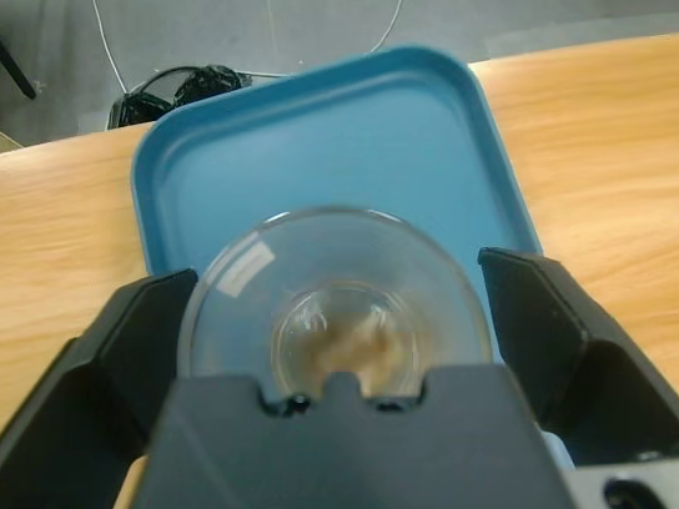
Tell me how far into the scene the spot at pixel 94,48 sits, measured from the camera.
1179 millimeters.
Compute the depth of the spot at pixel 1,277 in camera coordinates.
187 millimeters.
camera to the spot at pixel 87,97 distance pls
1135 millimeters.
Work out how much farther the spot at pixel 79,23 lies from the camera than the spot at pixel 254,155 does.
1017 millimeters.
Depth reading at the spot at pixel 376,58?
190 millimeters.
